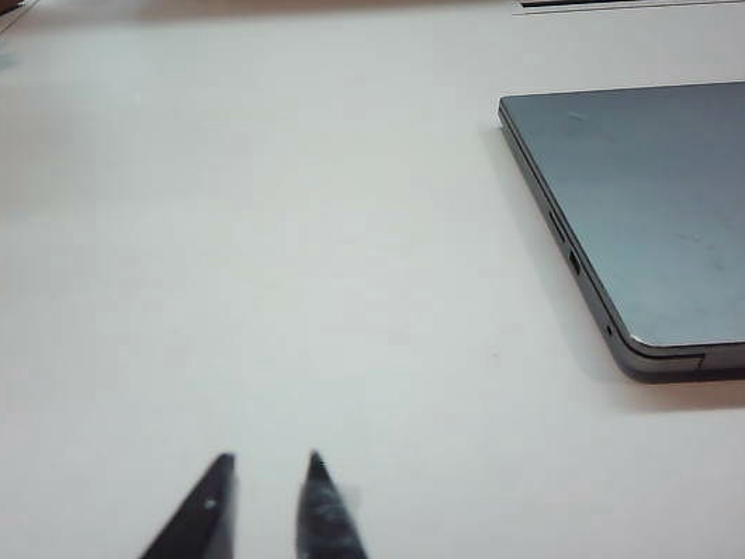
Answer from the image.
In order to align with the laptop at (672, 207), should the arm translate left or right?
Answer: Right
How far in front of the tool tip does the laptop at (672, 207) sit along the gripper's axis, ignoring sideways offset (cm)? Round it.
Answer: 22 cm
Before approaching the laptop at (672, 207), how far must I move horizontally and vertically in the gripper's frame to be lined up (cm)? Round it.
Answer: 17 cm to the right / 7 cm down
